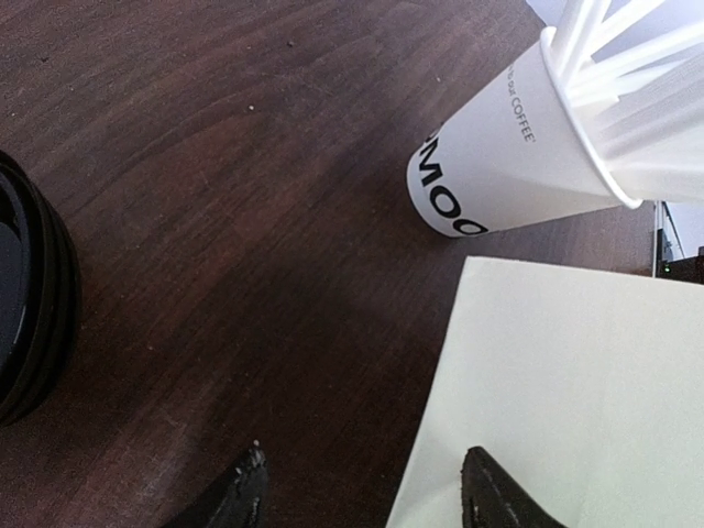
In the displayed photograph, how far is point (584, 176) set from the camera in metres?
0.119

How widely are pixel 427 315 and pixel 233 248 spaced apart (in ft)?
0.349

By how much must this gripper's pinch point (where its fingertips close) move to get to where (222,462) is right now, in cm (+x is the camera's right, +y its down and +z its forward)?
(-5.8, 2.4, 3.9)

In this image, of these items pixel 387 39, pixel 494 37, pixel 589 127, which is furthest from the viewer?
pixel 494 37

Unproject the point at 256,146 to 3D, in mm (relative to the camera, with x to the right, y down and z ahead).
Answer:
(-50, -61, 164)

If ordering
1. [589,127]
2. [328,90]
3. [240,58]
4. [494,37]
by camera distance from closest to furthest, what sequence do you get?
[589,127]
[240,58]
[328,90]
[494,37]

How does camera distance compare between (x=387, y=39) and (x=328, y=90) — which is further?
(x=387, y=39)

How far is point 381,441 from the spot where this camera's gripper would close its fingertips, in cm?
8.2

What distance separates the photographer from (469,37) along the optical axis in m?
0.283

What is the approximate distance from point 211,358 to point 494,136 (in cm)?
14.8

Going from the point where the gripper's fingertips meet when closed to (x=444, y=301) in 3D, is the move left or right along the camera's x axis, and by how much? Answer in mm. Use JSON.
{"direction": "right", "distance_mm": 46}

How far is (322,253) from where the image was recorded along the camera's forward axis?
0.172 meters

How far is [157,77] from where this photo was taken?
0.468 ft

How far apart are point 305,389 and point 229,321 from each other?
44mm

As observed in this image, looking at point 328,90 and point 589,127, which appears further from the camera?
point 328,90

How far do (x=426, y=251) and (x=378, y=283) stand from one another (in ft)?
0.125

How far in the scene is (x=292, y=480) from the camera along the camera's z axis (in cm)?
14.4

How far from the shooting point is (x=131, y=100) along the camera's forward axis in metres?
0.135

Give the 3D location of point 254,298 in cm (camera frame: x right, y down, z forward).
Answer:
(-4.5, 1.0, 15.2)

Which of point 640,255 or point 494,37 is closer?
point 494,37

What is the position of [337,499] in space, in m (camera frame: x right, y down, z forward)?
(-0.012, 0.106, 0.153)

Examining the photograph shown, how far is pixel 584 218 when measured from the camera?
323 mm

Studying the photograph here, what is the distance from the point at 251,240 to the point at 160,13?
141mm

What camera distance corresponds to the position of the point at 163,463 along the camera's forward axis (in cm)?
12.0

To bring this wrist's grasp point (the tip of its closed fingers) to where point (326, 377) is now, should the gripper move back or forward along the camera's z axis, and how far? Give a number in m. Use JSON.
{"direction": "forward", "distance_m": 0.069}

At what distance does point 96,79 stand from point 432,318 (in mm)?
213

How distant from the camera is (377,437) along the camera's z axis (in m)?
0.169
